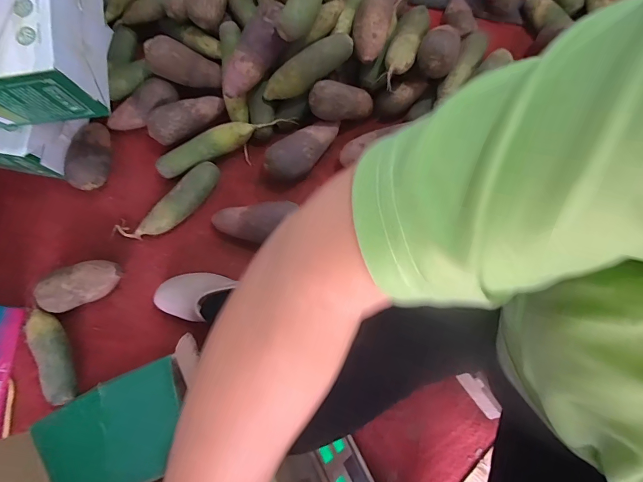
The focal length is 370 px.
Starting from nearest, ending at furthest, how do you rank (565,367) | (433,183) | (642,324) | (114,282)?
(433,183) → (642,324) → (565,367) → (114,282)

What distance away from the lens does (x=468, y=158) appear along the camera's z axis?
5.09 inches

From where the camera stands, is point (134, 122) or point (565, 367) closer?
point (565, 367)

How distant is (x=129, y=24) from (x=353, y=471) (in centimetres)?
101.4

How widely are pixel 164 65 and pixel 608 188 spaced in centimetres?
82.0

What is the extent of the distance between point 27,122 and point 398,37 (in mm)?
687

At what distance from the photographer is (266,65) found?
727 mm

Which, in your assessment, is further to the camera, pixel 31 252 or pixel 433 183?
pixel 31 252

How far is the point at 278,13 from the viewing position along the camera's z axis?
67.2 centimetres

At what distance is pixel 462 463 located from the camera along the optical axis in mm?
655

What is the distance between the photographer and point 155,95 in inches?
29.62

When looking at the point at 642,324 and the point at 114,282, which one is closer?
the point at 642,324

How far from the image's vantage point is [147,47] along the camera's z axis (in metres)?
0.724

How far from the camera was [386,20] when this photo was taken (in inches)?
27.60

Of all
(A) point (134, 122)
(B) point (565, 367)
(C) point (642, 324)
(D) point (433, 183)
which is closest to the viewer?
(D) point (433, 183)

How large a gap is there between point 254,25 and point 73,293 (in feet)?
1.927

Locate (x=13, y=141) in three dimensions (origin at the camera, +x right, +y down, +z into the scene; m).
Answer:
(-0.545, -0.177, 0.657)

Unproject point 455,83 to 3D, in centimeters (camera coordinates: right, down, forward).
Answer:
(26.4, -30.8, 72.8)

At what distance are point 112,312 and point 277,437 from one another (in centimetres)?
65.1

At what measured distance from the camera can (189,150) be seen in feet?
2.422

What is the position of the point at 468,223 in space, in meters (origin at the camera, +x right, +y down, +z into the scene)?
(0.051, -0.006, 0.129)

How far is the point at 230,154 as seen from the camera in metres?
0.778

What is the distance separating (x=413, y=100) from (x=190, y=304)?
608mm
